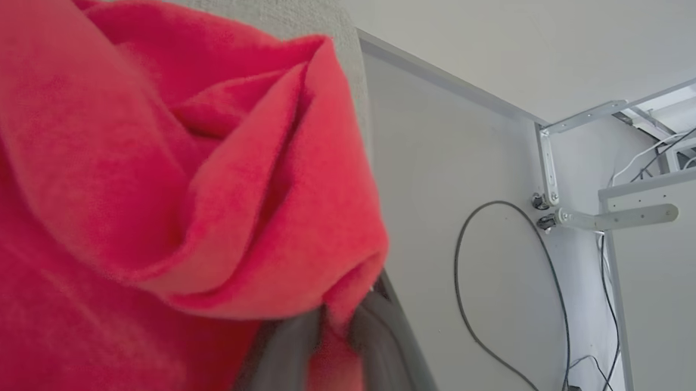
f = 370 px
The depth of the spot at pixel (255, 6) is 213 millimetres.
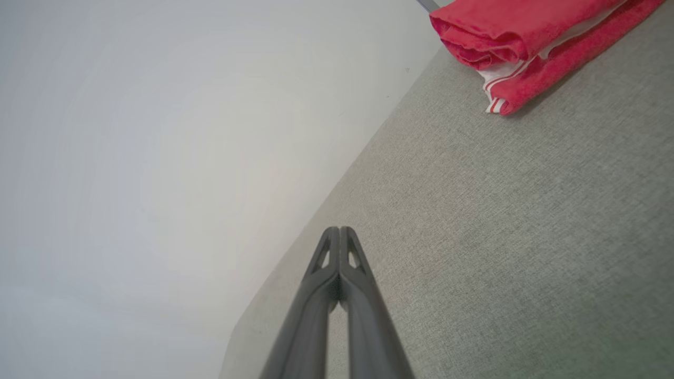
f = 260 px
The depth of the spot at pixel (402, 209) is 247 millimetres.
